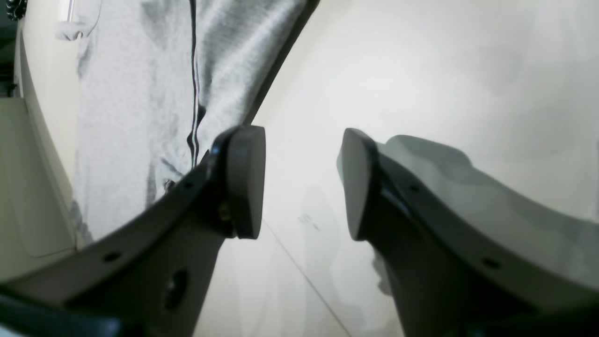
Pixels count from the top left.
[request] Distance between point (445, 151) and point (355, 87) please
Measure in cm. Format: JSON
[reply] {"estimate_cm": 5.6}
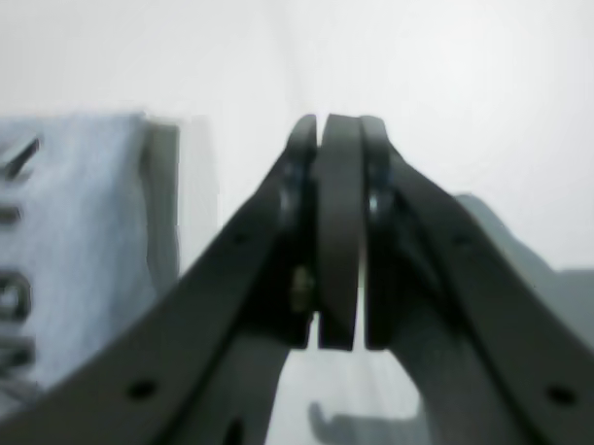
[request] Distance between point (334, 283) and point (83, 165) please
Measure in cm. Format: JSON
[reply] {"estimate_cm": 15.0}
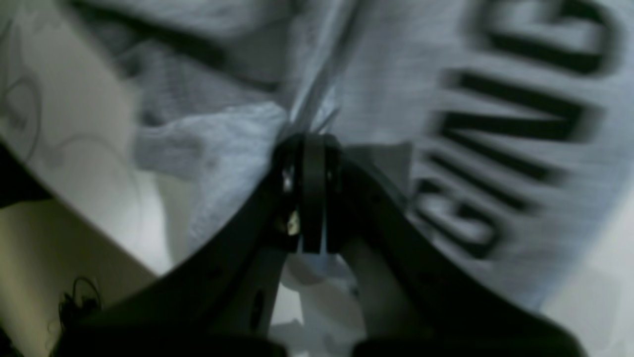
[request] Distance between point (512, 56) and point (38, 85) please
Measure in cm. Format: JSON
[reply] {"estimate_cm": 32.5}
